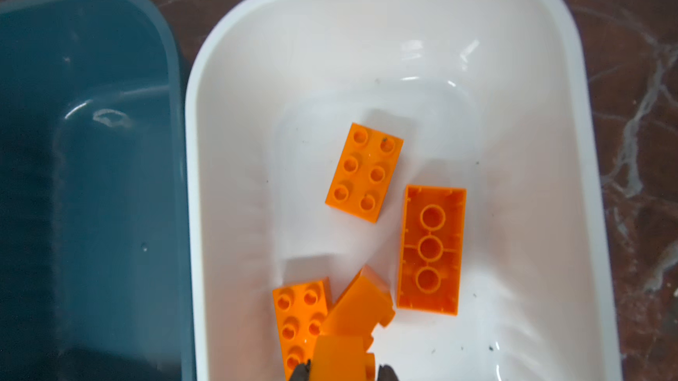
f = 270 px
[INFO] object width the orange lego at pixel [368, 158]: 3 cm
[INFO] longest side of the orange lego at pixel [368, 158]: 5 cm
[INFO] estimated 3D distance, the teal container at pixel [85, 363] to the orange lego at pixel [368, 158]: 24 cm
